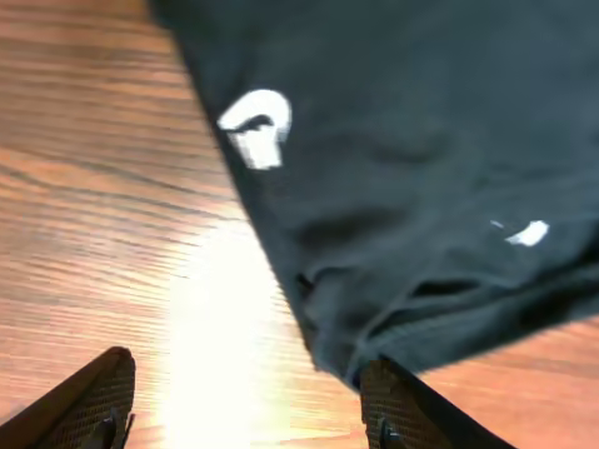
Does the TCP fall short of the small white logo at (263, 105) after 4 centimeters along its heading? yes
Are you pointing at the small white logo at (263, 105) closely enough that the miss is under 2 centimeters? no
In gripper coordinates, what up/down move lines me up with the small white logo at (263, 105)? up: 4.5 centimeters
